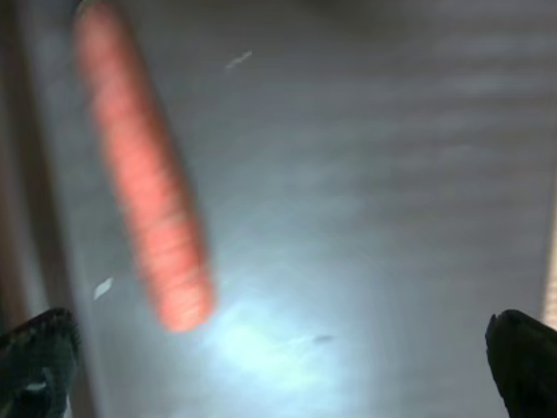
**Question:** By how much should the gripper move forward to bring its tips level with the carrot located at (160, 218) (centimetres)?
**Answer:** 7.5 cm

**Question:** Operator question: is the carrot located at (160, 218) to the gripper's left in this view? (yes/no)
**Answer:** yes

